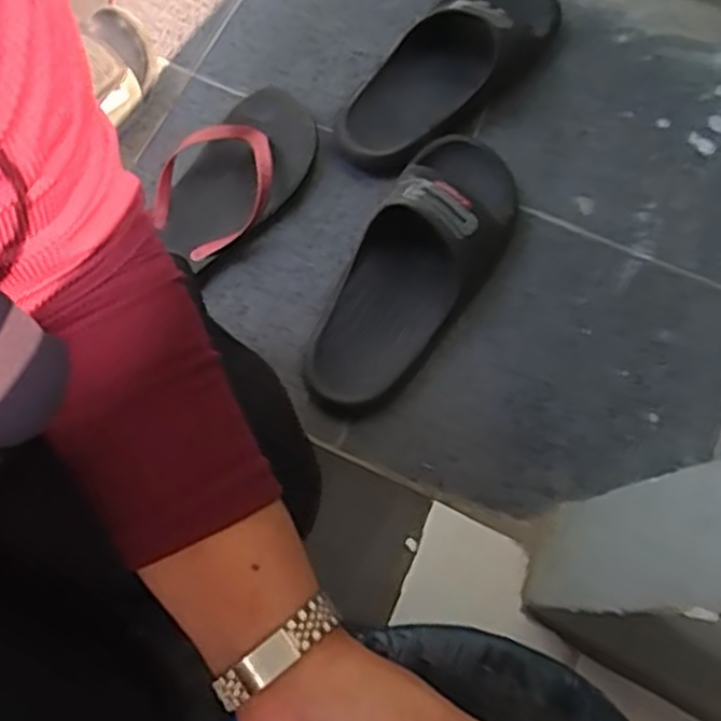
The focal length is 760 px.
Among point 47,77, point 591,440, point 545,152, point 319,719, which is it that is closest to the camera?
point 47,77

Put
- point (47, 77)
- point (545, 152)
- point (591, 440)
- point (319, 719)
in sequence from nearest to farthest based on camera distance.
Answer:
point (47, 77) < point (319, 719) < point (591, 440) < point (545, 152)

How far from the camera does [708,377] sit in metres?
0.710

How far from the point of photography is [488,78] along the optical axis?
74.4 cm

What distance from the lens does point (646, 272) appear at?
0.742 m

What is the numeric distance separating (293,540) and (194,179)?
44.8cm

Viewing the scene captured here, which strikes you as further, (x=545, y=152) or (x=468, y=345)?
(x=545, y=152)

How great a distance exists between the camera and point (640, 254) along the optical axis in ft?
2.450

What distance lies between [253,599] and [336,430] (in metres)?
0.344

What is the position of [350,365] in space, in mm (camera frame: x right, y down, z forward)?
(-10, 1, 655)

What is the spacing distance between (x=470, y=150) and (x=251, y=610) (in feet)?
1.706

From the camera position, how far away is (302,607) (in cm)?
33.1

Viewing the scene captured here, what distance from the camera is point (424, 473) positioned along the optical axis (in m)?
0.661

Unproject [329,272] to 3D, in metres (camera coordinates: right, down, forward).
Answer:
(-0.031, -0.085, 0.706)

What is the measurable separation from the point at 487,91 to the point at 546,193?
0.386 ft

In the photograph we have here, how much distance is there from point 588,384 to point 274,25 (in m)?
0.485

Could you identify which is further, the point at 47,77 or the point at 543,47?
the point at 543,47

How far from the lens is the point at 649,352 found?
714mm

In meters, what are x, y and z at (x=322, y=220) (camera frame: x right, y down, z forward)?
(-0.038, -0.137, 0.721)

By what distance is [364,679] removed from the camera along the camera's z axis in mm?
325

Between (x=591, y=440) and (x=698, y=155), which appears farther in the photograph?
(x=698, y=155)

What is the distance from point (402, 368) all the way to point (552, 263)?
18.4 centimetres

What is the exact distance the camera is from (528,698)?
38.8 centimetres
